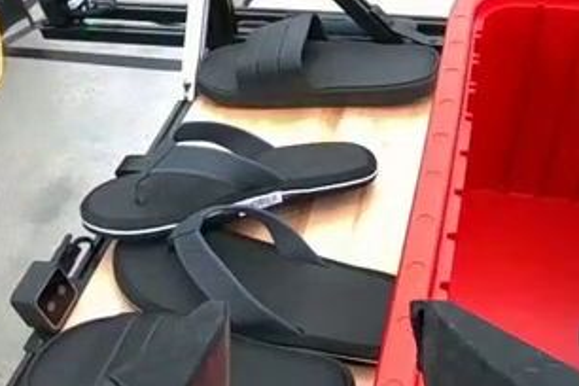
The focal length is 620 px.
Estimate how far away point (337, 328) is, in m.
0.496
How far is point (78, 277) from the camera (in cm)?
57.4
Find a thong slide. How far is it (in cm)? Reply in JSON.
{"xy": [192, 176], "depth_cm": 55.8}
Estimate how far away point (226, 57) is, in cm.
75.7
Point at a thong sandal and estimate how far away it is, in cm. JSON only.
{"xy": [309, 303], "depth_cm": 51.4}
